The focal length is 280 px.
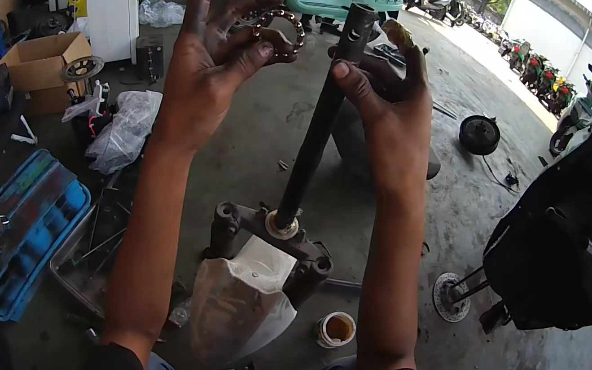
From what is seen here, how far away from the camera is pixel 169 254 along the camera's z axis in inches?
10.73

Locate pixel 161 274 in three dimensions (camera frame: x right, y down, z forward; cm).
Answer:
(-14.4, 10.2, 26.8)

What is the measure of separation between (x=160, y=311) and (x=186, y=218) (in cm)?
68.5

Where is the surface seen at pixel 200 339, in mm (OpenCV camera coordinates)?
(-201, 349, 518)

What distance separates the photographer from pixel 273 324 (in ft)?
1.68

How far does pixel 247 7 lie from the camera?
20.5cm

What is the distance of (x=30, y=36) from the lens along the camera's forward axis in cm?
115.1

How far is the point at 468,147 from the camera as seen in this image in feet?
5.65

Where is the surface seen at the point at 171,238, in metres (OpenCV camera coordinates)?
(-0.129, 0.059, 0.266)

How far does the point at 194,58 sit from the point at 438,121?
2.09 metres

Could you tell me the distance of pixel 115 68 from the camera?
92.8cm

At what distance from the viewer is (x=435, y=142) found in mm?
1645

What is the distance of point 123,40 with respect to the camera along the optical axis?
3.751 feet

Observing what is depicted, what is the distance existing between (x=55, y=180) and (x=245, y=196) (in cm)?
68.0

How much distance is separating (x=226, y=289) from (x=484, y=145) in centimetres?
183.3

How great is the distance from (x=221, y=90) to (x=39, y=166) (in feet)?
2.79

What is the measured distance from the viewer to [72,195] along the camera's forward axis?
64.1 cm

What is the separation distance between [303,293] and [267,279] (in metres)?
0.09
